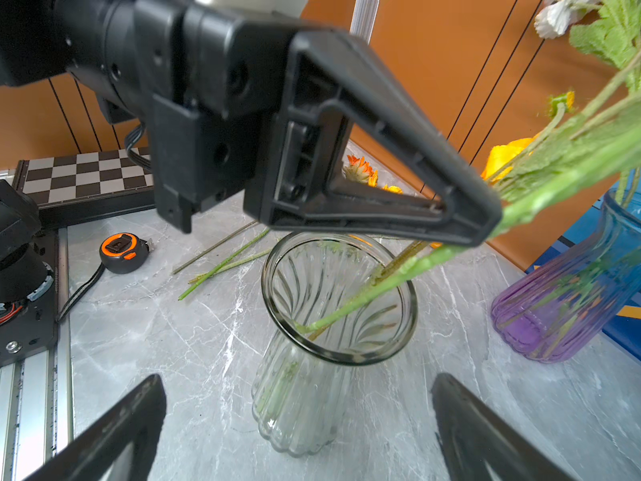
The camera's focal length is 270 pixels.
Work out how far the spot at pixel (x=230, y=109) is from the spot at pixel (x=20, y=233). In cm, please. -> approx 36.7 cm
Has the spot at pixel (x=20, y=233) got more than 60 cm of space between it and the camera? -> No.
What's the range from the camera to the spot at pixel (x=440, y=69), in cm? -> That's 61.1 cm.
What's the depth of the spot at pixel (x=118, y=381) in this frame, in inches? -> About 11.5 in from the camera.
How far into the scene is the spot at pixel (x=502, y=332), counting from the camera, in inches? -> The depth is 17.3 in.
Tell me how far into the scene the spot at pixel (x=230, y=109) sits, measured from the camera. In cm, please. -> Roughly 6.6 cm.
